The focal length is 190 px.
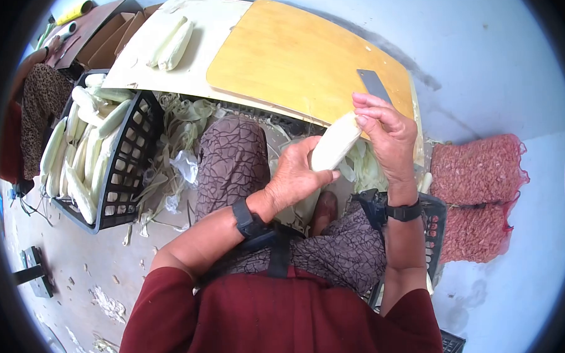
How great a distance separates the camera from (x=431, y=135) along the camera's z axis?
0.859m

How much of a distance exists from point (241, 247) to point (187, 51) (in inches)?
17.36

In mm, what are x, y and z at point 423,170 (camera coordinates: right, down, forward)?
(786, -35, 861)

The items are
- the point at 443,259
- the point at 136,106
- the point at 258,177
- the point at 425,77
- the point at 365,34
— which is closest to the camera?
the point at 258,177

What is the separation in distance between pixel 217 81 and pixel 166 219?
0.481 meters

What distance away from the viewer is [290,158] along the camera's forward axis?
0.869ft

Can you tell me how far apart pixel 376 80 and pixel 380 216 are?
0.420 metres

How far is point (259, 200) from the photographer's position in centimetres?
25.2

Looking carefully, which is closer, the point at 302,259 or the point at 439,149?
the point at 302,259

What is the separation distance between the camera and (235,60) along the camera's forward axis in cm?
35.7

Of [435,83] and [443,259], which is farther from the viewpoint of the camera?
[443,259]

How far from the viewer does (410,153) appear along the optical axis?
8.19 inches

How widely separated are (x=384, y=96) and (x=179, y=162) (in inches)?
26.16

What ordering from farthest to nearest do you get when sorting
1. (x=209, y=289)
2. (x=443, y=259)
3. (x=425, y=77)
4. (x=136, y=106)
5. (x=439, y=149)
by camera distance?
(x=439, y=149) → (x=443, y=259) → (x=425, y=77) → (x=136, y=106) → (x=209, y=289)

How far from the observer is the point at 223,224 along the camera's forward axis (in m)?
0.246

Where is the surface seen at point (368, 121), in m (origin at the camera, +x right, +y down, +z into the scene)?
(0.113, -0.073, 0.227)

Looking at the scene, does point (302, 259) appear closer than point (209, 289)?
No

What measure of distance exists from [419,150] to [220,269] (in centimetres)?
62.5

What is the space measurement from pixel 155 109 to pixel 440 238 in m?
1.135

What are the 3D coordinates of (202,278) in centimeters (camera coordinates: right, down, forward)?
(-13.3, 16.6, 26.3)

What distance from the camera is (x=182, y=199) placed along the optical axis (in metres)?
0.584

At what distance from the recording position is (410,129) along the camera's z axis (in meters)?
0.200

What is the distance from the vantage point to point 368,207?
0.278 metres
